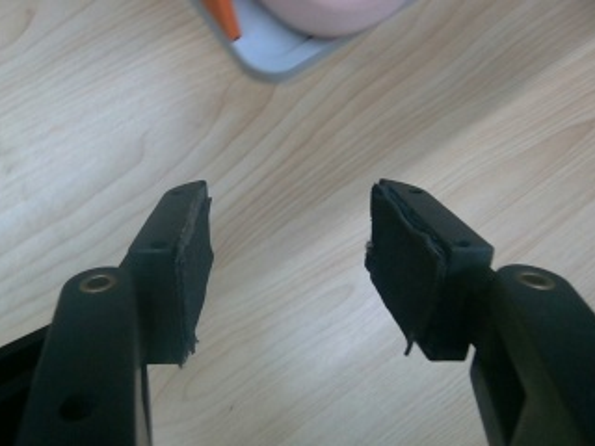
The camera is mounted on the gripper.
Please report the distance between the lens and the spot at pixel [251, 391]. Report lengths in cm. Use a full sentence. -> Measured from the camera, the spot at pixel [251, 391] is 20.5 centimeters away.
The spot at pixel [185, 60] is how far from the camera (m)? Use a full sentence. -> From where the picture was taken, the spot at pixel [185, 60] is about 0.227 meters away.
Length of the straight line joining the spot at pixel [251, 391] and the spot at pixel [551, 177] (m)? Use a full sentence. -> The vector from the spot at pixel [251, 391] to the spot at pixel [551, 177] has a length of 0.218 meters.
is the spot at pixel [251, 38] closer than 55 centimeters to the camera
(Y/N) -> Y
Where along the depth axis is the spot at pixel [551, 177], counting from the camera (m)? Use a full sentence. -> The spot at pixel [551, 177] has a depth from the camera of 0.258 meters.
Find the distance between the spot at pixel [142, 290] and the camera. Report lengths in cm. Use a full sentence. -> Along the camera's viewing axis, the spot at pixel [142, 290] is 7.8 centimeters out.
